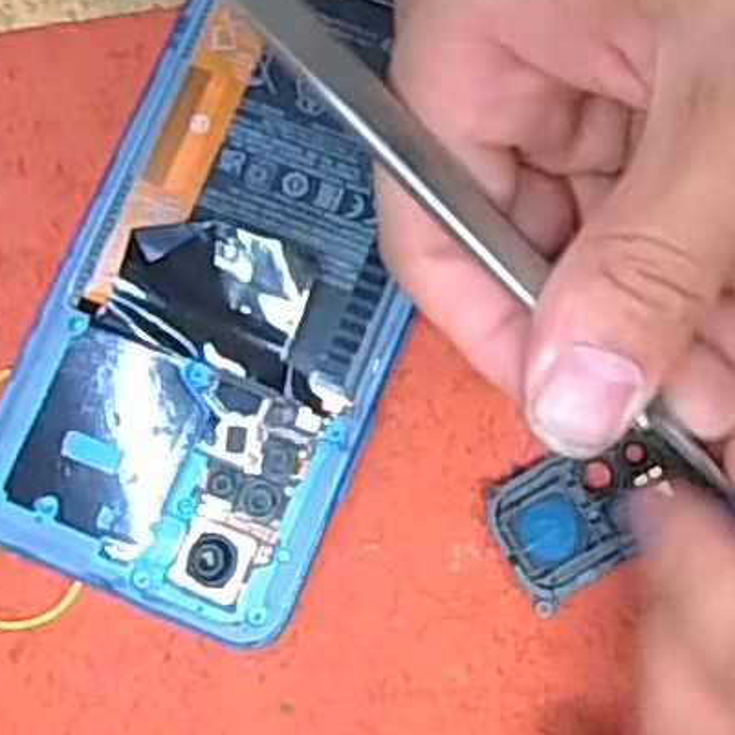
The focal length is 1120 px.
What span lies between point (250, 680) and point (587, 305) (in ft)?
0.354

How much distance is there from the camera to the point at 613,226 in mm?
170

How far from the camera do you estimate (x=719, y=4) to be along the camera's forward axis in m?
0.152

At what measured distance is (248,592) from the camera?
22.3 cm

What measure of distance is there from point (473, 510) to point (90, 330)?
87 millimetres

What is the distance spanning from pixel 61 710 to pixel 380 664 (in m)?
0.064

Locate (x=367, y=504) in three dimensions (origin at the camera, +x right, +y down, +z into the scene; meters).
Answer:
(0.000, 0.028, 0.231)

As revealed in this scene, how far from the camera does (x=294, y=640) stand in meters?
0.228

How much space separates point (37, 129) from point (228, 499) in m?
0.094

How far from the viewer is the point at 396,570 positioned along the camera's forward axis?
229mm

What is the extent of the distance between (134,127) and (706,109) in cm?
12.9

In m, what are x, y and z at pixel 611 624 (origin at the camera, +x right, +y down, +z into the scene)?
(0.049, 0.051, 0.223)

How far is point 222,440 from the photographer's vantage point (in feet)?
0.749

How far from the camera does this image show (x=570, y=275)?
0.571ft

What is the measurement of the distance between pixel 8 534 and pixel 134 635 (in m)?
0.032

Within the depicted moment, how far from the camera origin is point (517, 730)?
0.221 metres

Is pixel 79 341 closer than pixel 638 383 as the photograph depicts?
No

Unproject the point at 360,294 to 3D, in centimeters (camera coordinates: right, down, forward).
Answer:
(-0.1, -1.5, 23.0)

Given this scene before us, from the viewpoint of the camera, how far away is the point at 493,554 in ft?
0.747
